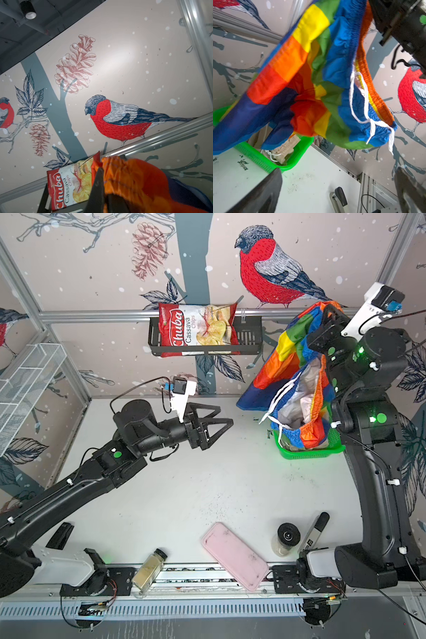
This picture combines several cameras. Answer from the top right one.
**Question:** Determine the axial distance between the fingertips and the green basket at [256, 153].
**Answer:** about 24 cm

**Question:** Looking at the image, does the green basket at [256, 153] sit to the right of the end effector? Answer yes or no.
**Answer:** no

